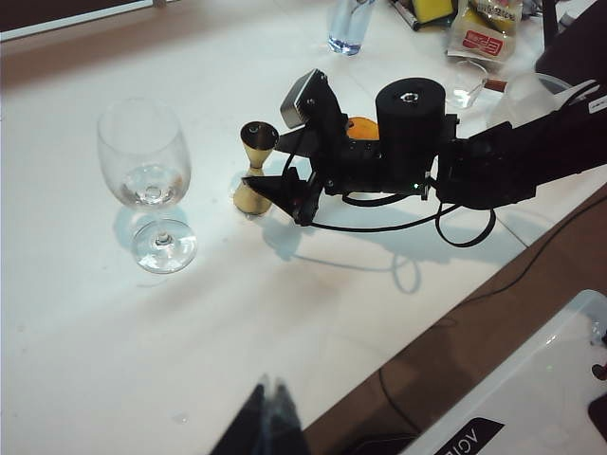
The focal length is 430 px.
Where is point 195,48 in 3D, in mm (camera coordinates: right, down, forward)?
(-193, -300, 720)

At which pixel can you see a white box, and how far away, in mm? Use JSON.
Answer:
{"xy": [530, 389], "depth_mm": 503}

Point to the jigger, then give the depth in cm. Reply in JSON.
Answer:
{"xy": [254, 169], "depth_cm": 52.4}

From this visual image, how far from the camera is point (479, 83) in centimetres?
78.7

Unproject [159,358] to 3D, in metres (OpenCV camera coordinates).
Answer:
(-0.159, 0.137, 0.454)

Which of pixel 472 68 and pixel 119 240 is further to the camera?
pixel 472 68

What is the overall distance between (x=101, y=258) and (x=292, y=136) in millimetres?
264

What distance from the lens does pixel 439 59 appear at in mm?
824

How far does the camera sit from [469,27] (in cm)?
77.8

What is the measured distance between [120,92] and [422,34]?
1.888 ft

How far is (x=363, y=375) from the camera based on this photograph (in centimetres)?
48.0

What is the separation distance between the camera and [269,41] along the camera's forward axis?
764 millimetres

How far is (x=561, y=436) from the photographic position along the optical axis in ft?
1.574

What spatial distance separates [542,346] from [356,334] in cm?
23.8

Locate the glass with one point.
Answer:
(145, 172)

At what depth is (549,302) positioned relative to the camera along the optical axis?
4.405ft

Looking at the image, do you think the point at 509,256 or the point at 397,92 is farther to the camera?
the point at 509,256

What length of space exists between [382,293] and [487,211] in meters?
0.229

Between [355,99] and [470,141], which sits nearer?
[470,141]

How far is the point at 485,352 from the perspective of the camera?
1210 mm
